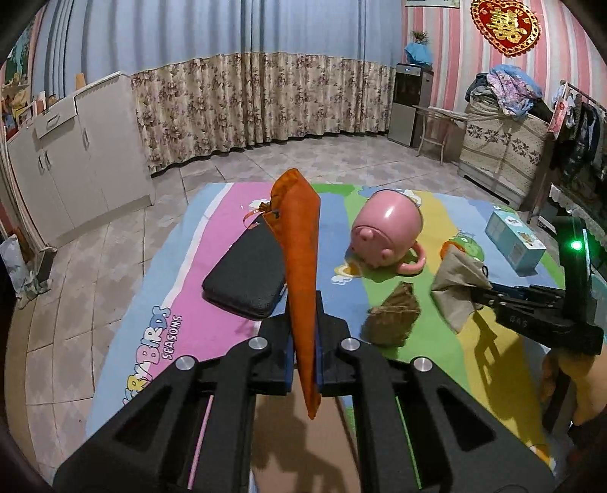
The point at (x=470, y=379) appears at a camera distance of 14.9 centimeters.
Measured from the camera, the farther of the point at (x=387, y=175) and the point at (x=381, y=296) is the point at (x=387, y=175).
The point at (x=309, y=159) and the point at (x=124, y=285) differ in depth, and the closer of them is the point at (x=124, y=285).
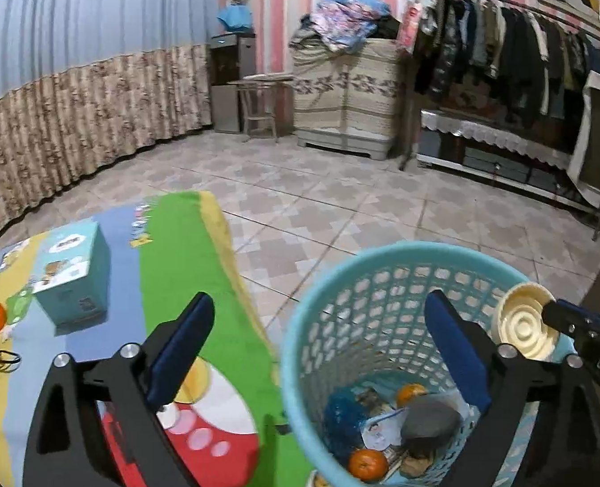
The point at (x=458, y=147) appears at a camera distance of 155.6 centimeters.
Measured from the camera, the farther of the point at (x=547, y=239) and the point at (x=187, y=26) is the point at (x=187, y=26).
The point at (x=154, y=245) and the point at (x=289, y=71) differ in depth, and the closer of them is the point at (x=154, y=245).
